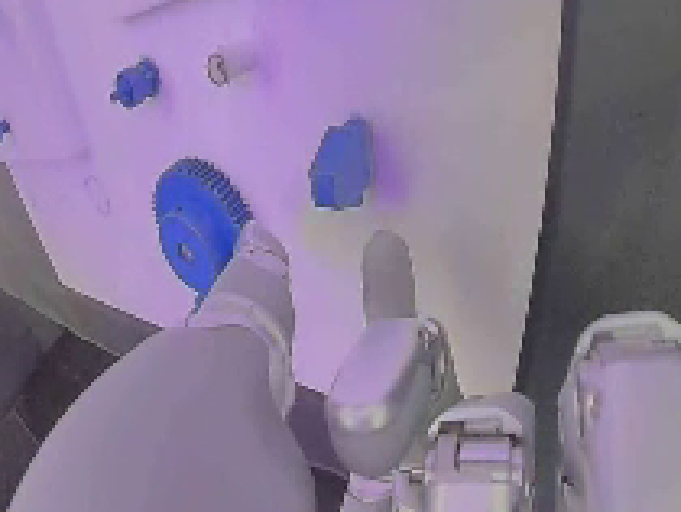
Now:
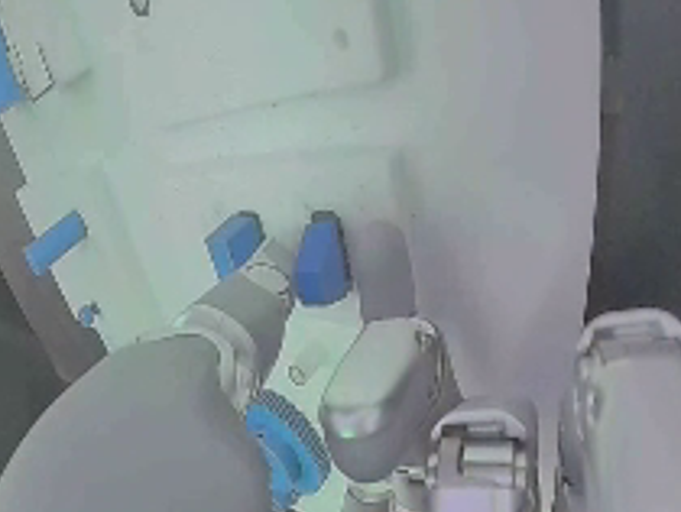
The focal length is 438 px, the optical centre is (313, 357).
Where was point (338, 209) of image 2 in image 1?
out of view
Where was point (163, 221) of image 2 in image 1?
out of view
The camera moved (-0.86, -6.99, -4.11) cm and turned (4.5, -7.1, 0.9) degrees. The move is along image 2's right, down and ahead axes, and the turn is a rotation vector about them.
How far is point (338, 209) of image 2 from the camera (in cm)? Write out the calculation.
In image 1: out of view, so can't triangulate
Estimated depth ≈ 12.9 cm
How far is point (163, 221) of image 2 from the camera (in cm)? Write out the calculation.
In image 1: out of view, so can't triangulate
Estimated depth ≈ 20.1 cm
